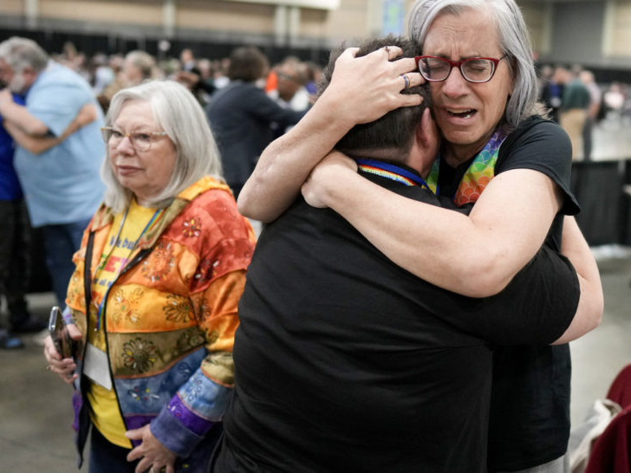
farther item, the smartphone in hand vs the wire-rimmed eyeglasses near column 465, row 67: the smartphone in hand
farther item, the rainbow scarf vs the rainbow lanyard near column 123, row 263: the rainbow lanyard
